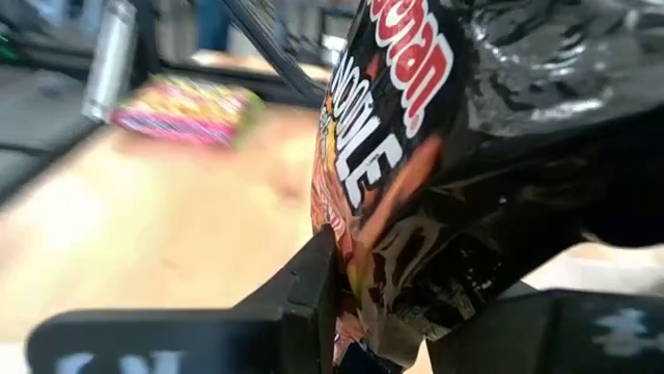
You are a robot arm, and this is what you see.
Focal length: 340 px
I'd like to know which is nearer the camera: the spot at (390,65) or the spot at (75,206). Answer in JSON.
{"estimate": "spot at (390,65)"}

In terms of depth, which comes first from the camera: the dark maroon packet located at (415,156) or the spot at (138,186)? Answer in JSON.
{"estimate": "dark maroon packet located at (415,156)"}

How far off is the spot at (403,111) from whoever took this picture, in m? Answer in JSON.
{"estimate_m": 0.067}

